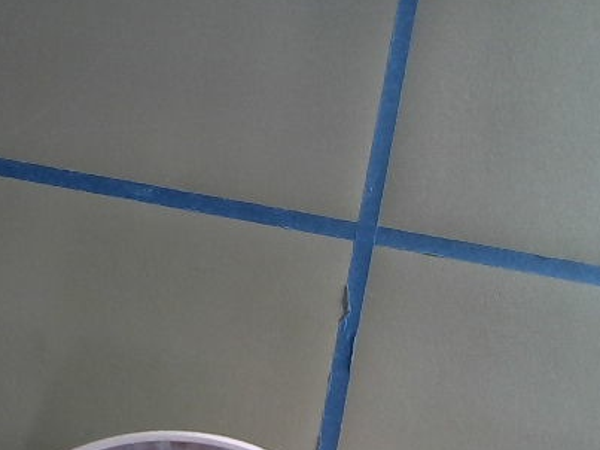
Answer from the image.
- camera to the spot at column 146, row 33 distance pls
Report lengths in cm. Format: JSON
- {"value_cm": 38}
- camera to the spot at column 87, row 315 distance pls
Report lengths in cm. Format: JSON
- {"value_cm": 36}
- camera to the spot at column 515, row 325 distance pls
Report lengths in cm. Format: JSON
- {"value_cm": 36}
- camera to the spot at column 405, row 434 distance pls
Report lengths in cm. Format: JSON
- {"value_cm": 36}
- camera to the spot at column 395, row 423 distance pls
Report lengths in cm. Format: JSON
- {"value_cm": 36}
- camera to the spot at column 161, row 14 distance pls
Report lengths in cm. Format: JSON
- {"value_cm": 38}
